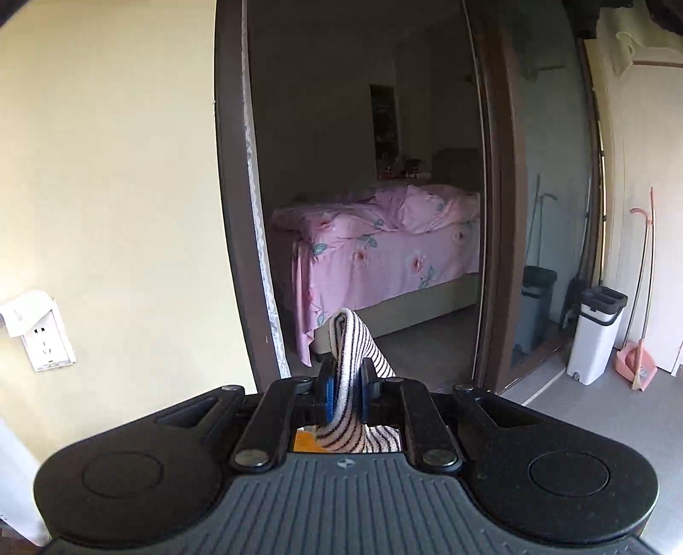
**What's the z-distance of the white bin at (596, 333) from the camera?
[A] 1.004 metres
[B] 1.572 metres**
A

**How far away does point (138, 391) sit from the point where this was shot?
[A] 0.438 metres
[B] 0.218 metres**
A

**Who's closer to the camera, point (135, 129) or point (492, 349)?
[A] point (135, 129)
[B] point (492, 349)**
A

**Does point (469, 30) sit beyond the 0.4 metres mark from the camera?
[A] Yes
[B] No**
A

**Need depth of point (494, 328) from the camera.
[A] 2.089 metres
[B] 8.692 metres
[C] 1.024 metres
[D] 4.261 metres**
C

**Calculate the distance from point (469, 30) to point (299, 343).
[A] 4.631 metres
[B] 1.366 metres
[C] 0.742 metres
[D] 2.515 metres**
B

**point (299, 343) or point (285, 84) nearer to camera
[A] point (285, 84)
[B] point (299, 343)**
B

